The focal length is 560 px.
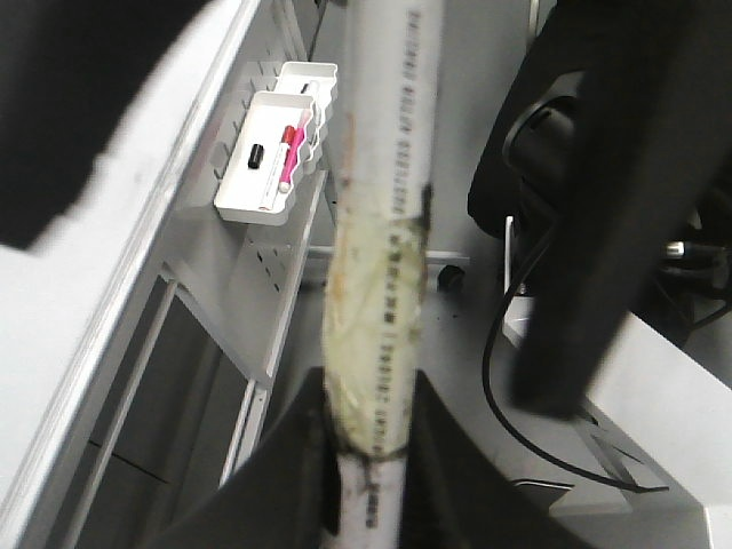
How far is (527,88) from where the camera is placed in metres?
1.002

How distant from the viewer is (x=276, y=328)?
878 mm

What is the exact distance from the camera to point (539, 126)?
15.75 inches

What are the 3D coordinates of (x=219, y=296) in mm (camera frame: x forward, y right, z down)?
(679, -178, 55)

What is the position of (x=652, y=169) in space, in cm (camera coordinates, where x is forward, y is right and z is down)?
(6.9, 3.4, -1.0)

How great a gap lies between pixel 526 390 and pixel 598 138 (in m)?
0.037

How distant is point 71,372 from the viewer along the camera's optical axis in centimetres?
40.1

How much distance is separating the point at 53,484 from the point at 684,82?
0.443 metres

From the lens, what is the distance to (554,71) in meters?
0.992

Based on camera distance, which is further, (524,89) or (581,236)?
(524,89)

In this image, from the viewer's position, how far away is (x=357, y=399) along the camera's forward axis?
9.4cm

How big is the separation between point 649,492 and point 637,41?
22.12 inches

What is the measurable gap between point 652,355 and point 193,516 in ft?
1.580

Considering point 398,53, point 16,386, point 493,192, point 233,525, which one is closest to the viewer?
point 233,525

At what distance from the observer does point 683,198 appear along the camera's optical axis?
0.069 m

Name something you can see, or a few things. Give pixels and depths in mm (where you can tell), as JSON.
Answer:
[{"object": "white marker", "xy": [384, 172], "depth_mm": 88}, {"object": "black chair", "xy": [618, 172], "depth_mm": 72}, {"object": "cable", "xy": [486, 376]}, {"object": "white tray", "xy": [270, 159], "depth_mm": 716}]

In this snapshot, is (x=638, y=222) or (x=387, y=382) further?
(x=387, y=382)

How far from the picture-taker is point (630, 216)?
70 millimetres
